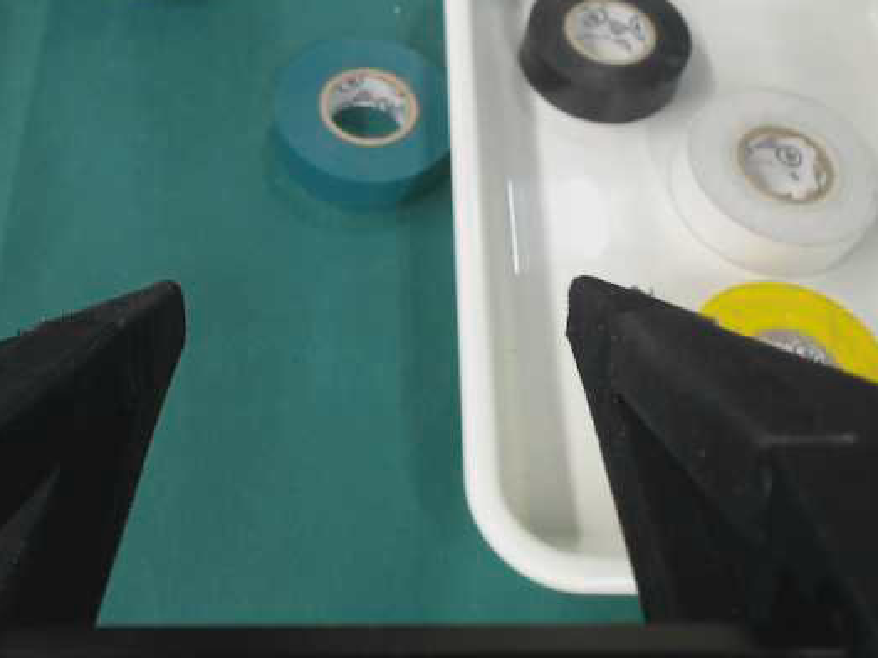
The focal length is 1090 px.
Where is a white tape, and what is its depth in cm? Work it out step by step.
Pixel: (778, 187)
Opposite edges: (686, 138), (868, 229)
Size in the image = sqrt((868 - 686)^2 + (229 - 138)^2) = 203 px
Actual size ≈ 7.2 cm
Distance = focal length * actual size / size in the image = 1090 * 7.2 / 203 = 38.7 cm
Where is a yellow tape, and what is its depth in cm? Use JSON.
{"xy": [793, 318], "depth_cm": 36.8}
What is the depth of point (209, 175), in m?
0.401
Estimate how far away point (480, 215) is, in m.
0.352
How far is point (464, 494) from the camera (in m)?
0.346
